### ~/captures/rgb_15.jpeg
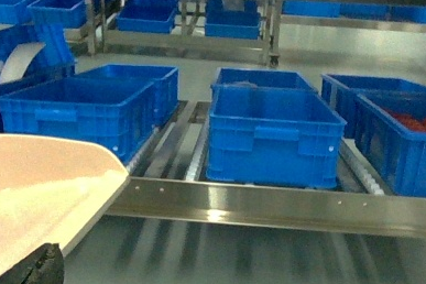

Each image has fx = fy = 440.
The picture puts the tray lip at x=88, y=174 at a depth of 40.2 centimetres.
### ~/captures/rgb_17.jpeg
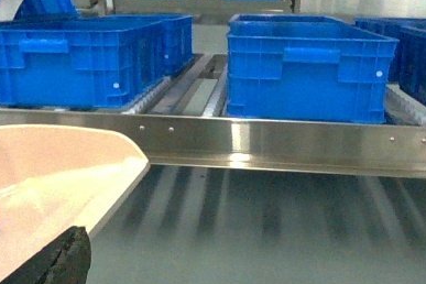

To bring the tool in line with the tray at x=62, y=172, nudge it left.
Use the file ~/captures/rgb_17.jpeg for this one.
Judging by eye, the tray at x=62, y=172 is 40.3 centimetres from the camera.
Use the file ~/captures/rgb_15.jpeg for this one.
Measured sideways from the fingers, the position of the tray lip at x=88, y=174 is 12.6 centimetres left.
